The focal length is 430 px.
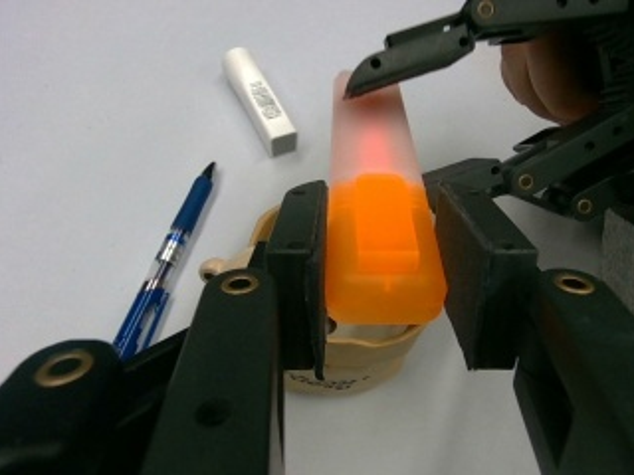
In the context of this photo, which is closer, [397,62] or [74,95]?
[397,62]

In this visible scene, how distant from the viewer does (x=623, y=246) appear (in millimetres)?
261

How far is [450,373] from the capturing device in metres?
0.22

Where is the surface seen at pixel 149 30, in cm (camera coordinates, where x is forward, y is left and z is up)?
(35.7, 13.5, 16.8)

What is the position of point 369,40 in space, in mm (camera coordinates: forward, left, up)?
(368, -46, 171)

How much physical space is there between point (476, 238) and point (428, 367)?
166mm

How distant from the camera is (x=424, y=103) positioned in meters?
0.33

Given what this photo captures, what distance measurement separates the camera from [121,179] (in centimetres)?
27.7

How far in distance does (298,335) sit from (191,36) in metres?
0.34

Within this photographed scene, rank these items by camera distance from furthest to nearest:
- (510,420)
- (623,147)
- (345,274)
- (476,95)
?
(476,95) → (510,420) → (623,147) → (345,274)

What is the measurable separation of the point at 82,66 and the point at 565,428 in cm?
37.4

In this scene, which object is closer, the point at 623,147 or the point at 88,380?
the point at 88,380

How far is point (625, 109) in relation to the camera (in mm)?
132

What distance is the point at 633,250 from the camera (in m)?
0.26

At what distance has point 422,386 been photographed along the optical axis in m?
0.22

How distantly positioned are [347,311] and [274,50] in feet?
1.04

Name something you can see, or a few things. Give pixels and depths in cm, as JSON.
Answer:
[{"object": "white bar", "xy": [260, 88], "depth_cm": 29.8}, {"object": "pen", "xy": [171, 258], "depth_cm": 24.1}, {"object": "frosted cap", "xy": [369, 135], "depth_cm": 12.8}]

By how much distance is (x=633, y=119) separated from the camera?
5.09 inches
